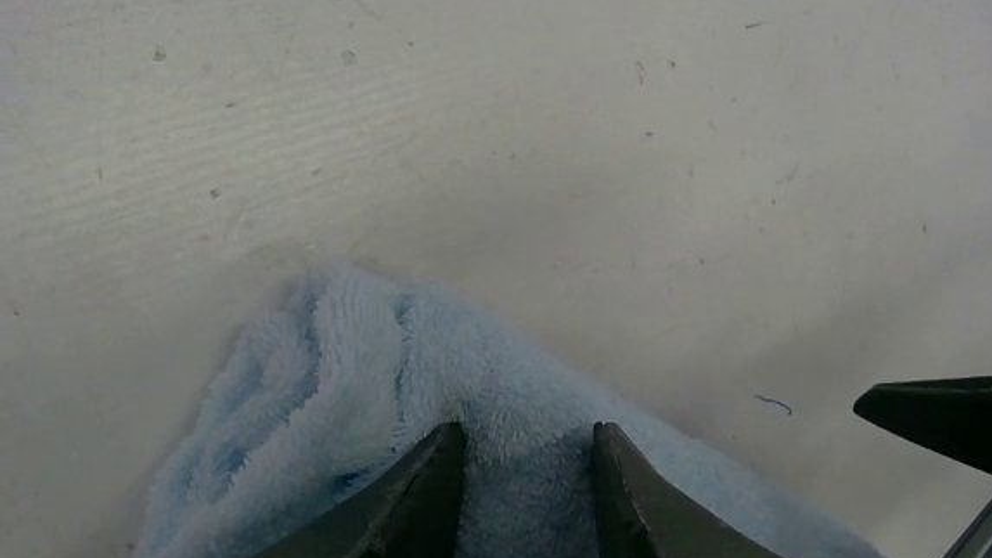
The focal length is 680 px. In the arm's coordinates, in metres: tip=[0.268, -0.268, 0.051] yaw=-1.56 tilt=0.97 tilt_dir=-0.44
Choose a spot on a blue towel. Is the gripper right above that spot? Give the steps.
Blue towel: pixel (343, 376)
Spot straight below the gripper: (523, 432)
Gap right in the picture ≈ -0.037 m
Gap up in the picture ≈ 0.014 m
Picture right, in the arm's axes = (cos(yaw), sin(yaw)) = (cos(-1.56), sin(-1.56)) = (0.011, -1.000)
Picture up, in the arm's axes = (-sin(yaw), cos(yaw)) = (1.000, 0.011)
Move = gap right × picture right + gap up × picture up = -0.037 × (0.011, -1.000) + 0.014 × (1.000, 0.011) = (0.014, 0.037) m
Goal = tip + move = (0.268, -0.268) + (0.014, 0.037) = (0.282, -0.231) m
Distance to move = √(0.014² + 0.037²) = 0.040 m
Lined up (within 0.02 m)? 0.040 ≥ 0.02, so no
